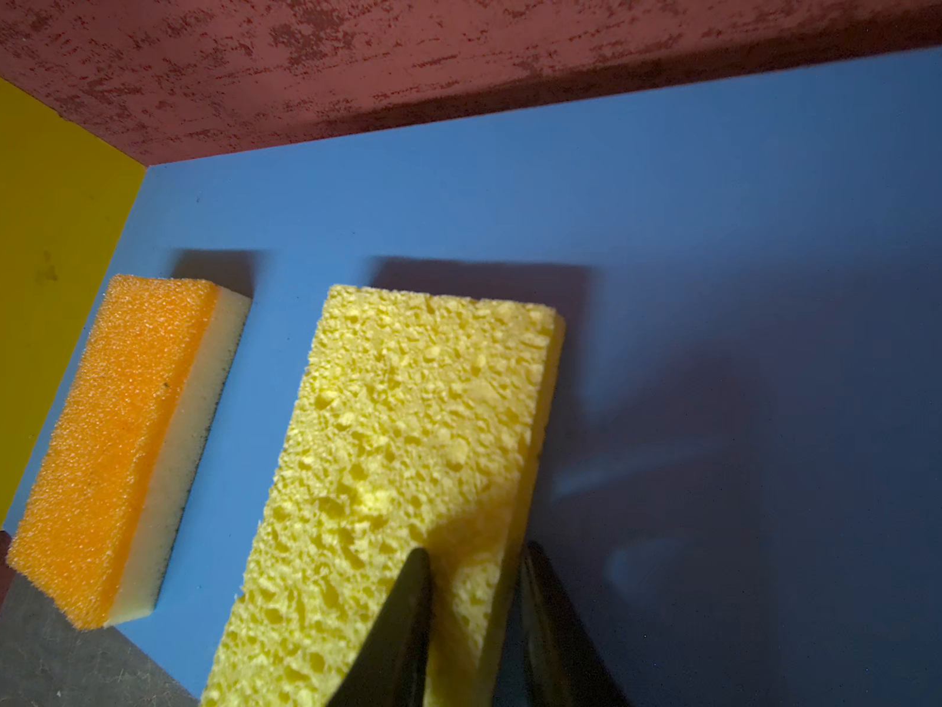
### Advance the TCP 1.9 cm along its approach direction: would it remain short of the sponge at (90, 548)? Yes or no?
yes

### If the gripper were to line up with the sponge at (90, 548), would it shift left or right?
left

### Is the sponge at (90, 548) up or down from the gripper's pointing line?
down

